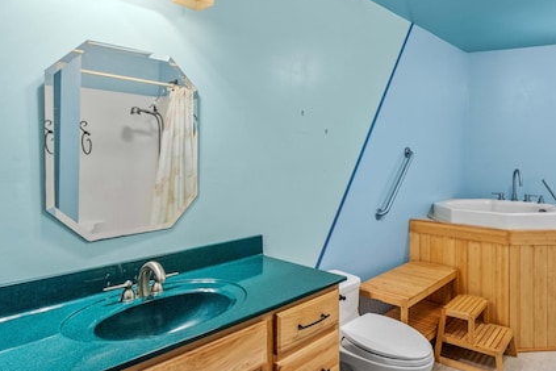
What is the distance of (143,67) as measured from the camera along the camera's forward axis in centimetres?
164

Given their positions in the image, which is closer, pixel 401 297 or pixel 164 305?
pixel 164 305

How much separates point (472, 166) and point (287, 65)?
2.79 m

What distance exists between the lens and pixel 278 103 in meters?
2.12

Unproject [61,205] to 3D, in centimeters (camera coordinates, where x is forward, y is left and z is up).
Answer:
(149, 73, -6)

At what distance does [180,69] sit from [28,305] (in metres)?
1.00

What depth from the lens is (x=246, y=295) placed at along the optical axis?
58.8 inches

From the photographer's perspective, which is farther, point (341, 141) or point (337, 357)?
point (341, 141)

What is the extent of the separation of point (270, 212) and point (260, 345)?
84 centimetres

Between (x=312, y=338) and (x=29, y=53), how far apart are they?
1399mm

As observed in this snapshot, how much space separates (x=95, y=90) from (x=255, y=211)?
900 mm

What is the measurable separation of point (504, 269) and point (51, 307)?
2.67 m

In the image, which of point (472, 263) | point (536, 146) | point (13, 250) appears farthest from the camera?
point (536, 146)

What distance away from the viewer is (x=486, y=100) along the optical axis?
385cm

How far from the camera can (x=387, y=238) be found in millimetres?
2953

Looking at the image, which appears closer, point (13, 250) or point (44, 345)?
point (44, 345)

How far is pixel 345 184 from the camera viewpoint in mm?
2559

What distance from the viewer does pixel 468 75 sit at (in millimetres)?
3934

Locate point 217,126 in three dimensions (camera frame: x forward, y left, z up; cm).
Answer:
(188, 27, 28)

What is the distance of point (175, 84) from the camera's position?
1721mm

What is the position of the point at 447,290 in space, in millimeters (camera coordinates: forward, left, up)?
(3006, -1333, -817)

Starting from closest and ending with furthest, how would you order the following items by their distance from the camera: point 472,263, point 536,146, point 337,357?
point 337,357 < point 472,263 < point 536,146

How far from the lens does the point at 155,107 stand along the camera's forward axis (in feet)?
5.53
